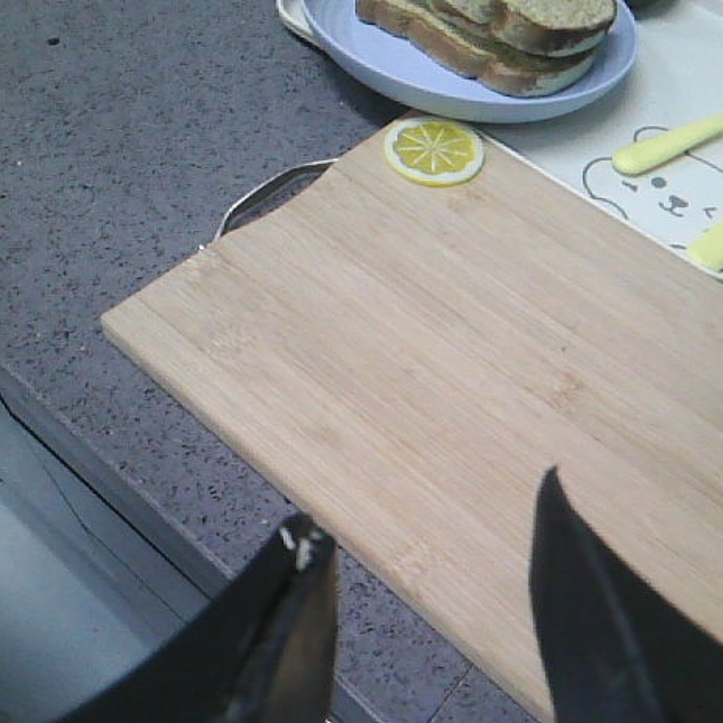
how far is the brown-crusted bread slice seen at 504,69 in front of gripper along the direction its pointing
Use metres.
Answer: about 0.406 m
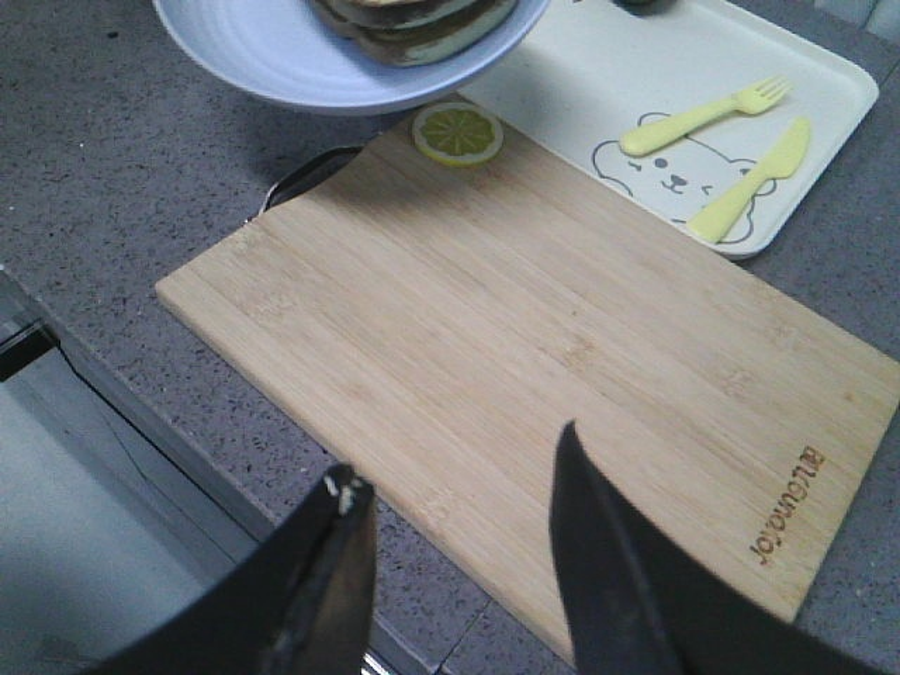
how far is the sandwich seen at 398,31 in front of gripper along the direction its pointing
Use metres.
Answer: about 0.312 m
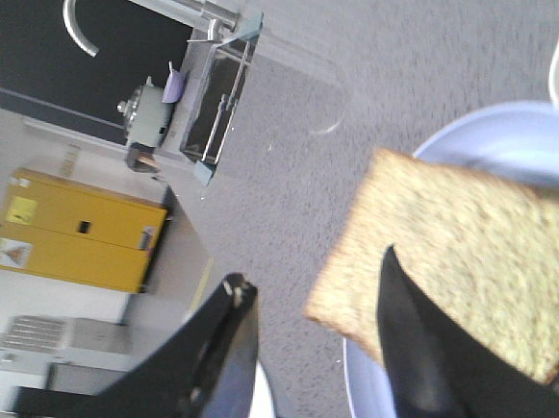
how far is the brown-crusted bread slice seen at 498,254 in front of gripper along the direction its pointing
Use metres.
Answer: about 0.092 m
